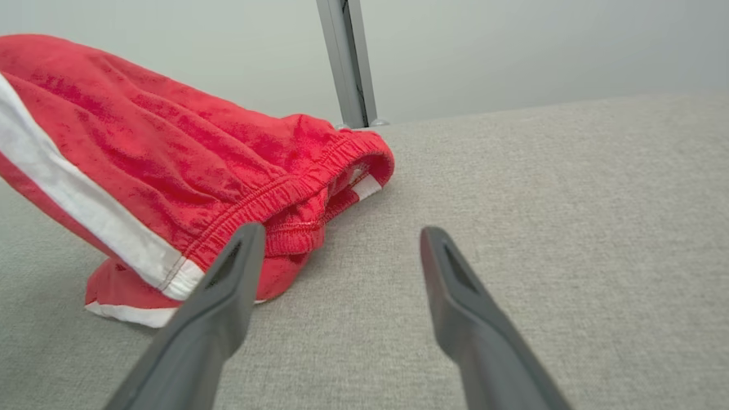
Input: Is the gap between the camera and the surface at <359, 99> smaller than 140 centimetres?
Output: yes
Input: Is the gap between the camera and the surface at <633, 323> smaller than 10 centimetres?
Output: no
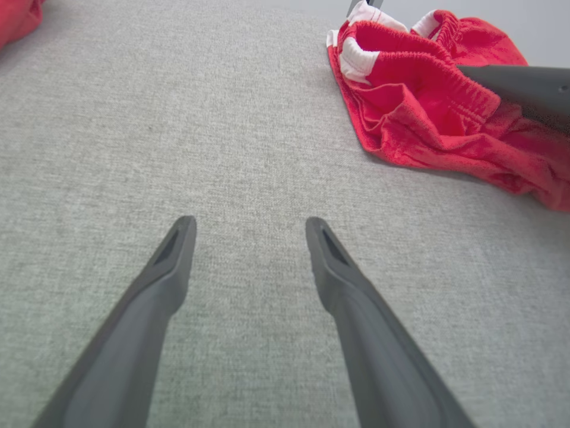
Input: Is the gap between the camera and the surface at <359, 166> smaller than 30 centimetres?
Output: yes
Input: Is the gap between the camera and the surface at <246, 59> smaller than 30 centimetres?
Output: yes
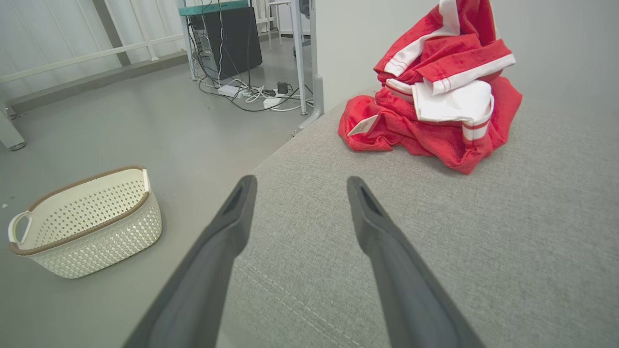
Input: Is the gap between the camera and the surface at <550, 127> smaller than 60 centimetres?
Output: yes
Input: Is the gap between the camera and the surface at <547, 287> smaller than 40 centimetres?
Output: yes
